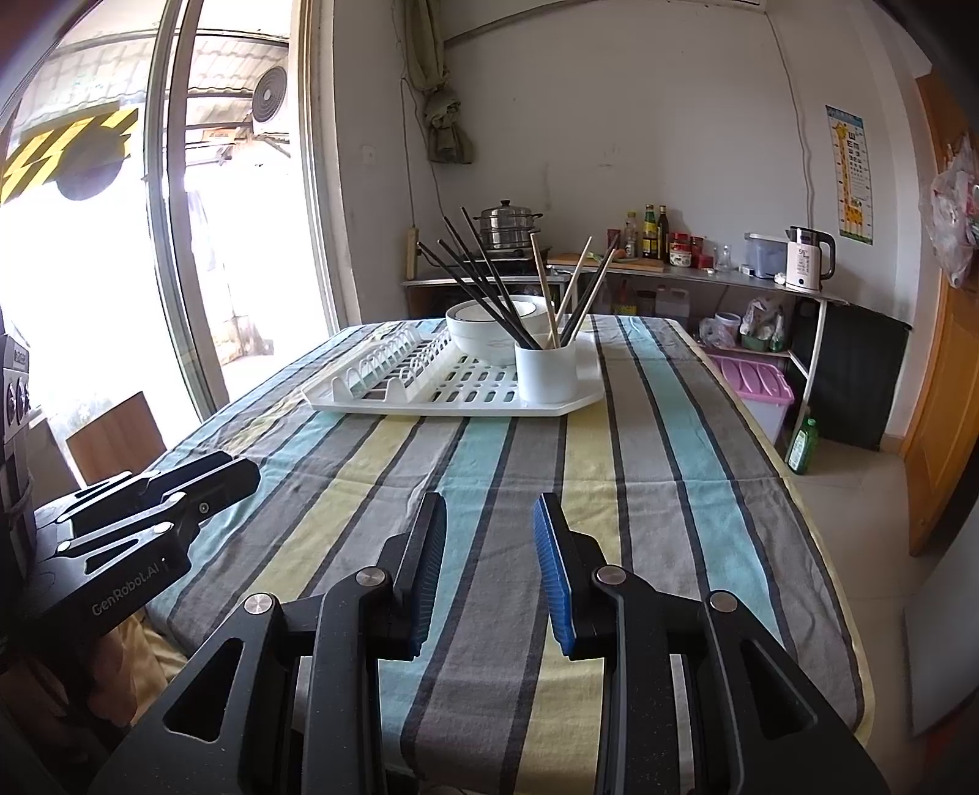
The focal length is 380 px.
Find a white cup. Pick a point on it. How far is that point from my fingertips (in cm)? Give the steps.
Where the fingertips would meet: at (489, 514), depth: about 12.9 cm
White cup: at (545, 373), depth: about 38.8 cm
Ahead = object depth - fingertip depth = 38.8 - 12.9 = 25.9 cm
Right of the fingertips: about 6.0 cm
Down from the fingertips: about -7.4 cm
Distance = sqrt(ahead^2 + right^2 + down^2) = sqrt(25.9^2 + 6.0^2 + (-7.4)^2) = 27.6 cm
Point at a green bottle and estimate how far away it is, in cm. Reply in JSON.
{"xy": [803, 443], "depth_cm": 110.6}
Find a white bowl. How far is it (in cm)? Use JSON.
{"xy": [477, 335], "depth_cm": 47.8}
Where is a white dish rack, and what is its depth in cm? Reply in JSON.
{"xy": [433, 382], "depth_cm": 49.5}
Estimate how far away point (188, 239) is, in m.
0.765
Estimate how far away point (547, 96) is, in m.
1.341
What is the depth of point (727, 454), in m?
0.305
